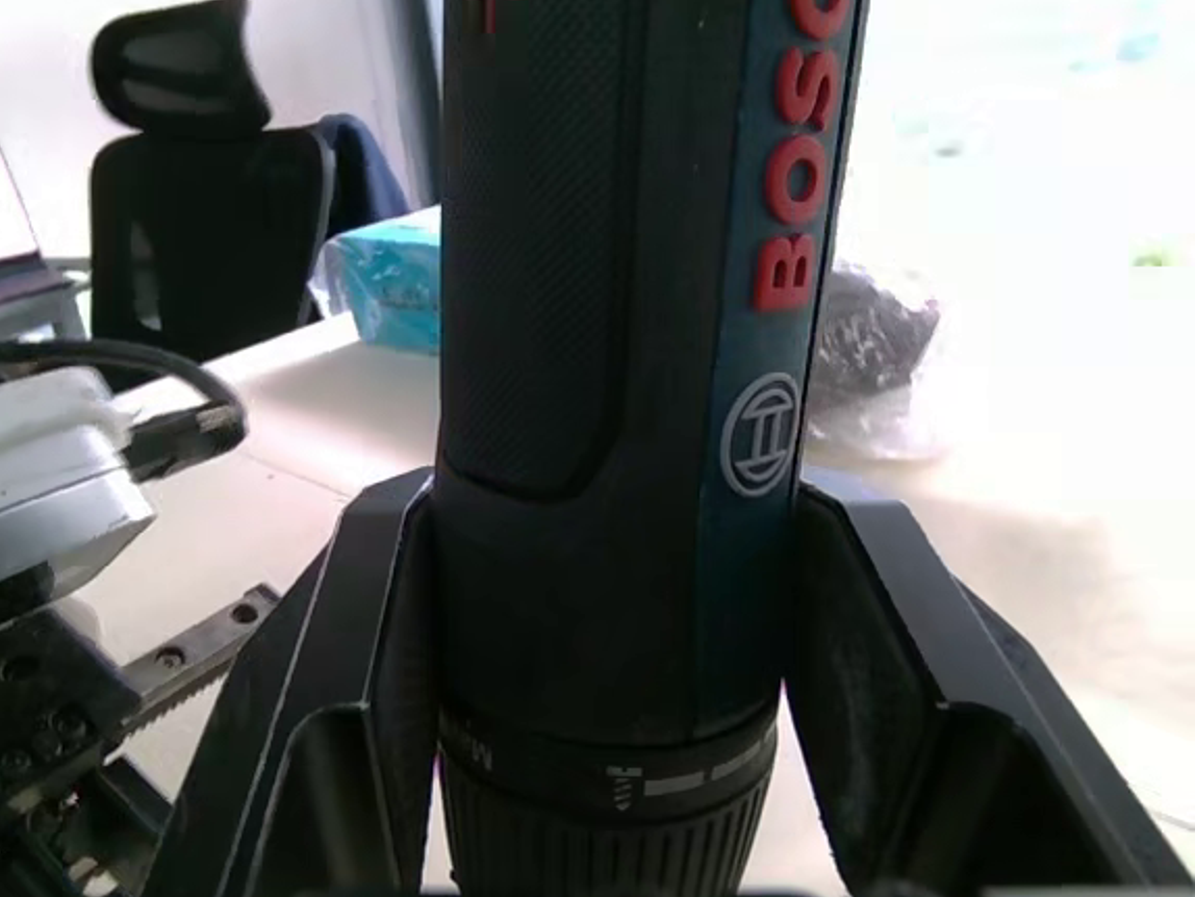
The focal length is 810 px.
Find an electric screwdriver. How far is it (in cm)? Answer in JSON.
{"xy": [646, 117], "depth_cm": 5.9}
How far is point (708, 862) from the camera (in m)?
0.09
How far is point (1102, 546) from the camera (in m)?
0.32
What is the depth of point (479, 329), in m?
0.07
